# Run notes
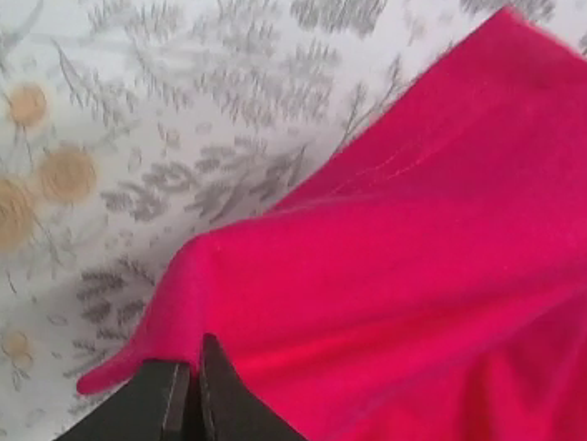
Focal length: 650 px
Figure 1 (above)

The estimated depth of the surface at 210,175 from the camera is 335 mm.
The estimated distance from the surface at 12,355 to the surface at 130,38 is 169 mm.
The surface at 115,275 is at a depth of 320 mm.
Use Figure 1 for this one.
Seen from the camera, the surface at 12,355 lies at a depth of 305 mm.
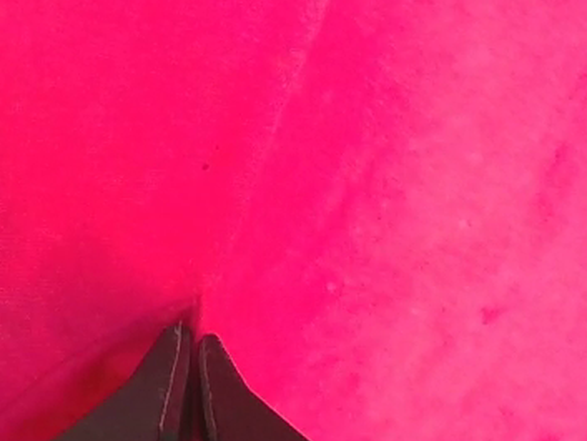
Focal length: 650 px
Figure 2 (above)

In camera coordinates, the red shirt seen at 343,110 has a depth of 160 mm.
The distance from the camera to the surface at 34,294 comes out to 146 mm.
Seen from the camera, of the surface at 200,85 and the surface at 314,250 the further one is the surface at 314,250.
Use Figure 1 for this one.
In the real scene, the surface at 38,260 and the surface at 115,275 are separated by 39 mm, point to point.
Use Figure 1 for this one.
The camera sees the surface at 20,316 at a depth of 306 mm.
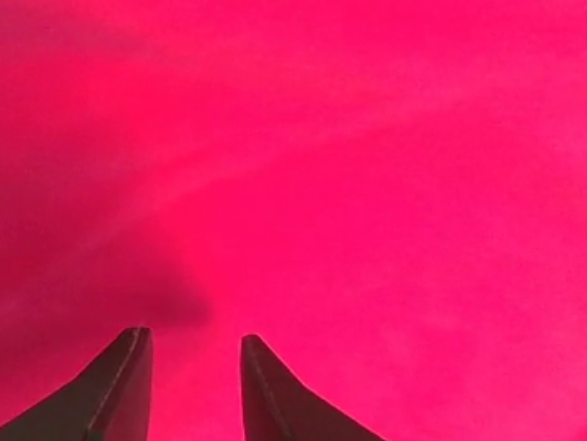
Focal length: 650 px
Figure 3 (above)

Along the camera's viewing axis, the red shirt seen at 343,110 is 156 mm out.
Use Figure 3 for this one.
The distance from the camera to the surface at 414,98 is 162 mm.
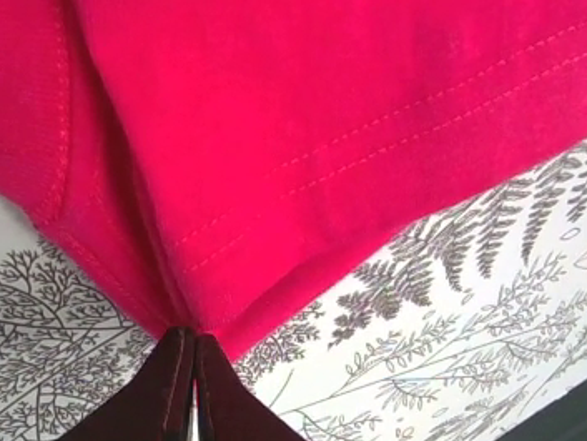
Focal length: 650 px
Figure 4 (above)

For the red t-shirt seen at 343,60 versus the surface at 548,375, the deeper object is the surface at 548,375.
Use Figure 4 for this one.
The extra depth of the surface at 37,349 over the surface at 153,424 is 61 mm.
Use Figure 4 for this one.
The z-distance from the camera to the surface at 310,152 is 154 mm.
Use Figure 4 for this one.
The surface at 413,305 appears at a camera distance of 223 mm.
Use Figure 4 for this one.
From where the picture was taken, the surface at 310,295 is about 175 mm away.
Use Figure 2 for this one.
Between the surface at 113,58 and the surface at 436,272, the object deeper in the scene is the surface at 436,272.
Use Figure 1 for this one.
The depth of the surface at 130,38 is 326 mm.
